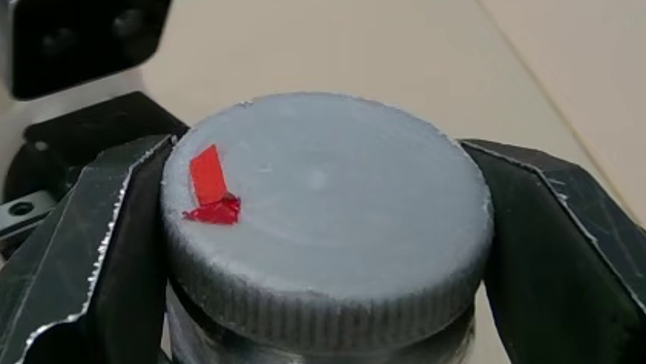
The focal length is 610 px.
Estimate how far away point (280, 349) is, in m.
0.075
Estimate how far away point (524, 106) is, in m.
0.428
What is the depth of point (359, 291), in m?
0.072
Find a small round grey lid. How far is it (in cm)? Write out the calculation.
Location: (355, 251)
Edges: (164, 222), (491, 222)
Size in the image = 491 − 164 = 327 px
True size ≈ 4.4 cm
Distance from the camera = focal length × true size ÷ size in the image = 610 × 4.4 ÷ 327 = 8.2 cm
